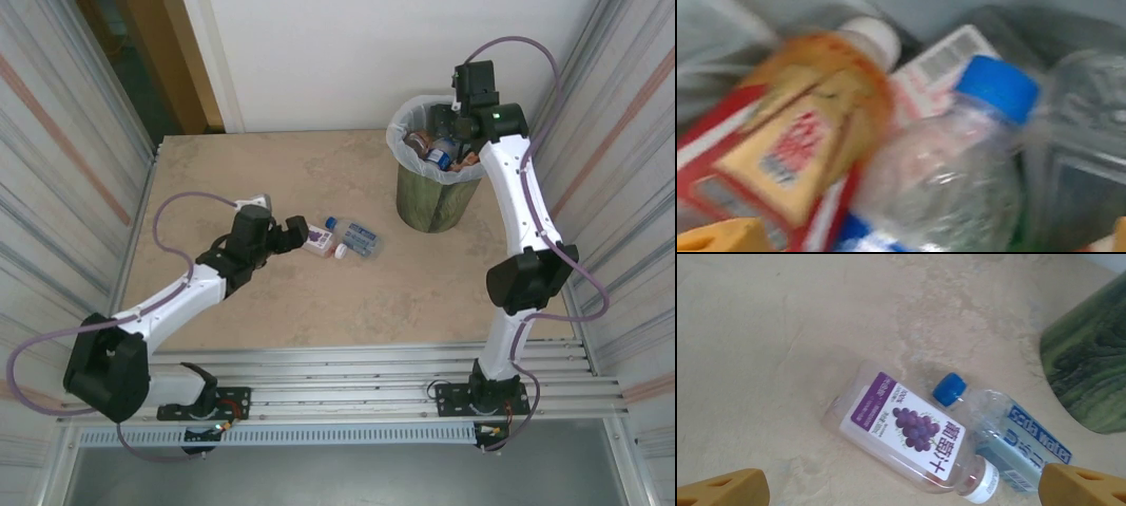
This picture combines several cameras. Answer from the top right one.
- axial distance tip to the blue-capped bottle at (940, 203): 6.6 centimetres
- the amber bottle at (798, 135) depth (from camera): 18.0 centimetres
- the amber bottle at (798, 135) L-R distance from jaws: left: 4.8 centimetres
